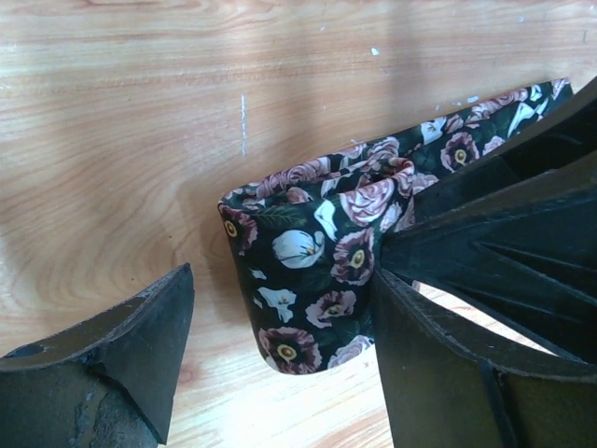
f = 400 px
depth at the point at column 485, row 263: 13.5 centimetres
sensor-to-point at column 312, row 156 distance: 17.5 centimetres
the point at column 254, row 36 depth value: 15.2 centimetres
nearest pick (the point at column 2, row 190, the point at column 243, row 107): the point at column 2, row 190
